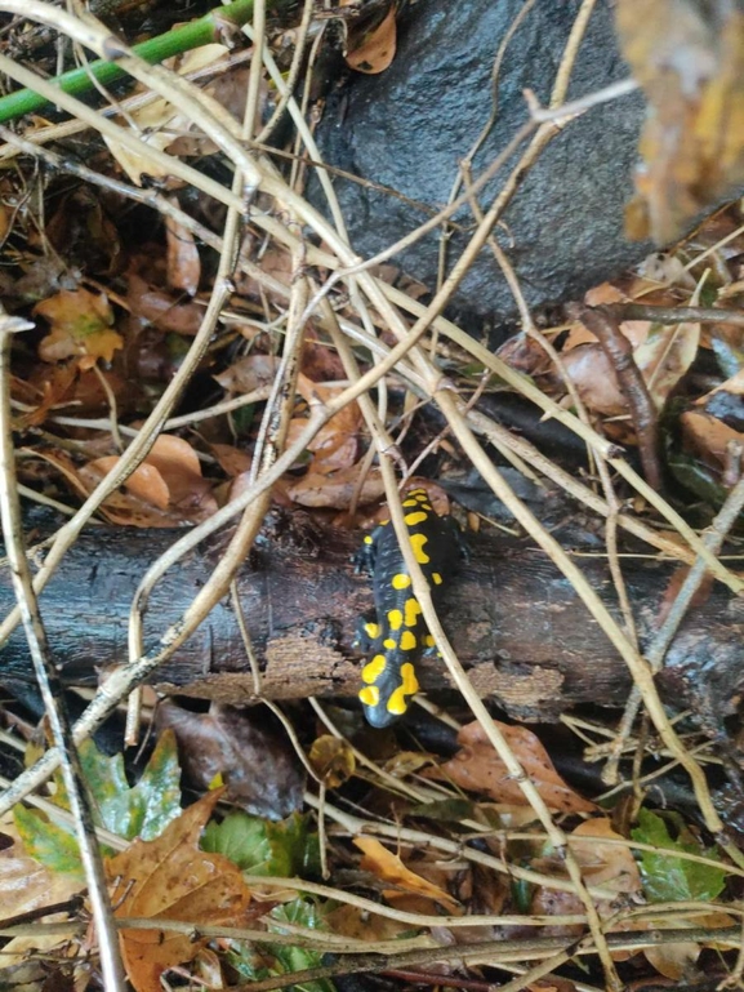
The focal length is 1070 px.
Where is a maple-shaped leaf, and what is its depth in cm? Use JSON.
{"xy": [78, 328], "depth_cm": 68.7}
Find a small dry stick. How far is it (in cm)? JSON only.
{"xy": [629, 387], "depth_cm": 57.4}
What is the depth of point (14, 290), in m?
0.68
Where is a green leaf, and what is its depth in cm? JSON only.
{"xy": [107, 805], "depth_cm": 57.7}
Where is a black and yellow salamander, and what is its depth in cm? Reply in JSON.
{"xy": [402, 605], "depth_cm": 54.8}
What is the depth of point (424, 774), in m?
0.63
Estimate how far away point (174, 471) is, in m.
0.66
